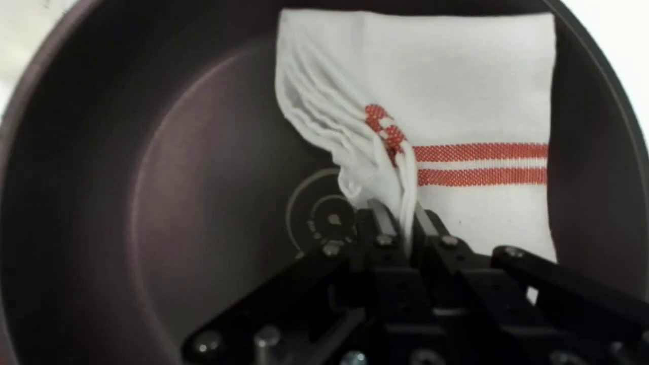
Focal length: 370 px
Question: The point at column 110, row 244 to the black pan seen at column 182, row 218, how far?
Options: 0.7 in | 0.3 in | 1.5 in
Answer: 1.5 in

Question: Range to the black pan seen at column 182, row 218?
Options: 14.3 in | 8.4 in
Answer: 8.4 in

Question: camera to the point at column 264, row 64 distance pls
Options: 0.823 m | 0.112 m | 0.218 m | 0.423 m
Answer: 0.218 m

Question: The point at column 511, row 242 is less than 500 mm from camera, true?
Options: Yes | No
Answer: Yes

